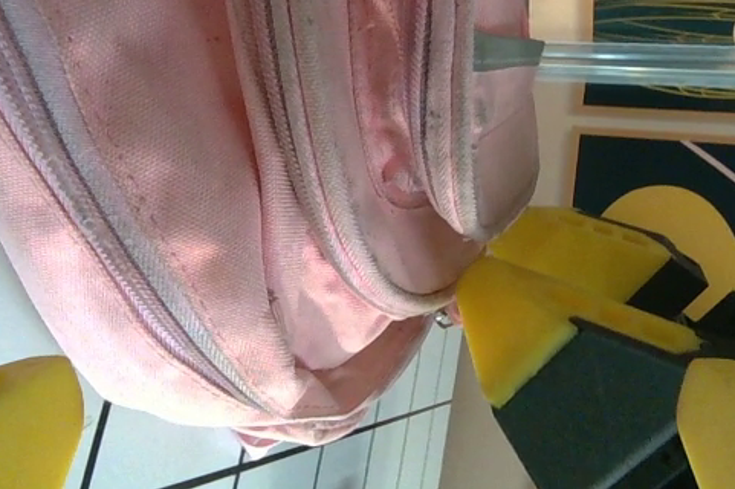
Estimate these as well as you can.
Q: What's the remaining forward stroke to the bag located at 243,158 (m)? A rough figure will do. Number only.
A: 0.06
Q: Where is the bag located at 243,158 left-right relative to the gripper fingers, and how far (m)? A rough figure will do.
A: left 0.03
